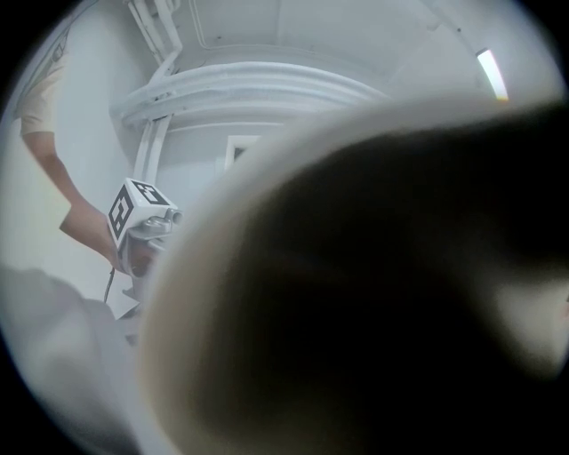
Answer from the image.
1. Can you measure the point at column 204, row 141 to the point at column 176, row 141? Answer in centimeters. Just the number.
32.1
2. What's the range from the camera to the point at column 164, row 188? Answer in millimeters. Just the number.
1001
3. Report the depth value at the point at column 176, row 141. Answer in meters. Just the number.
0.983
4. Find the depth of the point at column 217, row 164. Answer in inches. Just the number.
41.4
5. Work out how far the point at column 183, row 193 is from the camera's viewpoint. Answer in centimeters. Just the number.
102.3
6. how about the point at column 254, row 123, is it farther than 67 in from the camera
no
